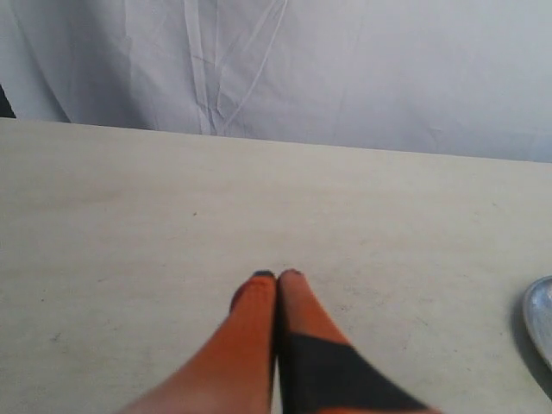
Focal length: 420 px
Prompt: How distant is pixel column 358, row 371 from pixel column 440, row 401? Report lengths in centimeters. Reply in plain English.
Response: They're about 30.7 cm apart.

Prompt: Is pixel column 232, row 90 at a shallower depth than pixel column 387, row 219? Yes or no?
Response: no

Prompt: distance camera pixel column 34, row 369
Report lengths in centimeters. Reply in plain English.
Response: Somewhere near 28.9 cm.

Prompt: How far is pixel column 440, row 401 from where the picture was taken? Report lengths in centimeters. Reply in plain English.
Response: About 32.5 cm.

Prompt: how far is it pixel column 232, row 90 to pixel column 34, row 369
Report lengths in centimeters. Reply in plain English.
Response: Somewhere around 60.5 cm.

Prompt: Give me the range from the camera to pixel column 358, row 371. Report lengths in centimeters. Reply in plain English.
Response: Its depth is about 7.1 cm.

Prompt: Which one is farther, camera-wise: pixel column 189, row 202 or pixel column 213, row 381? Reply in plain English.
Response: Pixel column 189, row 202 sits farther back.

